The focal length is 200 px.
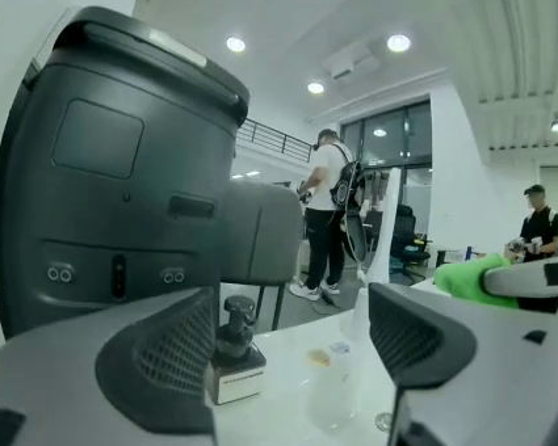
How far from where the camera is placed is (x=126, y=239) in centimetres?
34.0

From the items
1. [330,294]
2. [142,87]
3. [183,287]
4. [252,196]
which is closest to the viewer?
[142,87]

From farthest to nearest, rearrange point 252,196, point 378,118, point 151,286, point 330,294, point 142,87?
point 378,118 > point 330,294 > point 252,196 > point 151,286 > point 142,87

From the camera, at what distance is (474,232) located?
3.005 meters

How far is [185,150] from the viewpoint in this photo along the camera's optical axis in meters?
0.396

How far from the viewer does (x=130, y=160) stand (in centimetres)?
31.9

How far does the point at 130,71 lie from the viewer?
0.882 ft

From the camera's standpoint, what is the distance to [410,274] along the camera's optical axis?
2536 millimetres

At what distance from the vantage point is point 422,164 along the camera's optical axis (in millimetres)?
4069

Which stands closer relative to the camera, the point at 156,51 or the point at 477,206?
the point at 156,51

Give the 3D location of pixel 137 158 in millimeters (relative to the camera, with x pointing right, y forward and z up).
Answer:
(-277, 327, 117)

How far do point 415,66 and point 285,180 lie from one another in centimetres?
506.5

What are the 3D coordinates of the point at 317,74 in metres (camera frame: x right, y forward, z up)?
(1.002, 4.410, 4.070)

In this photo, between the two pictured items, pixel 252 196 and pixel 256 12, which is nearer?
pixel 252 196

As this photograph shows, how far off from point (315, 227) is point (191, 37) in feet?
17.938

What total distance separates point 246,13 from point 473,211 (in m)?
6.451

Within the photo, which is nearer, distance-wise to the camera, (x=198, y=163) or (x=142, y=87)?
(x=142, y=87)

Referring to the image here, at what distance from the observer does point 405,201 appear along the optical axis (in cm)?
452.8

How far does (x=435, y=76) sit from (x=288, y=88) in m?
4.198

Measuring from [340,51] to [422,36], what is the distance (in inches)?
75.45

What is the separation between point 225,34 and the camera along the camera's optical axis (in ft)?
11.112

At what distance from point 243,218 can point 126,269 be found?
16.81 inches

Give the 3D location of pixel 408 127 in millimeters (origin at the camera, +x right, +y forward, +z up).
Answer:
(3515, 4273, 2506)
